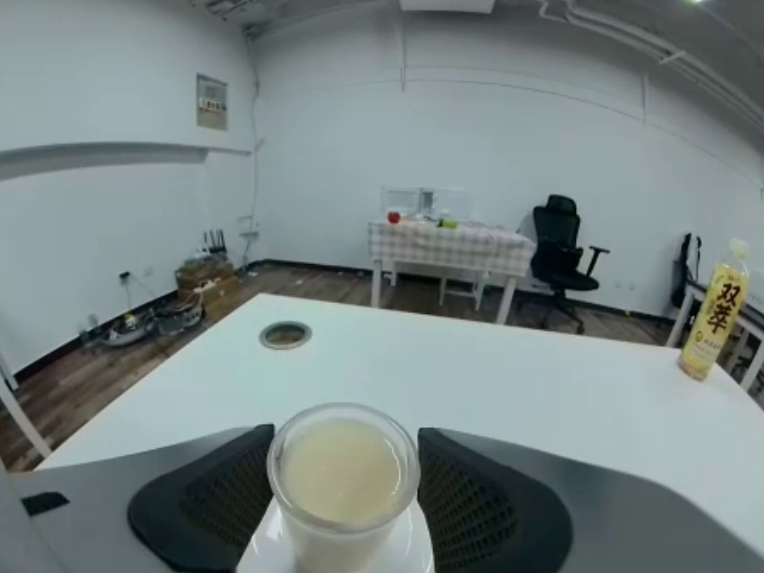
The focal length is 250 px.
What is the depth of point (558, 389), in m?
0.201
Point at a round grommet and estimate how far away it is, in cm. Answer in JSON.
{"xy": [286, 335], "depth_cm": 29.5}
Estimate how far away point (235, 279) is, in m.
2.378
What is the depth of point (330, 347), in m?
0.275
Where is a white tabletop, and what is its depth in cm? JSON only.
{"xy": [528, 374], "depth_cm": 22.5}
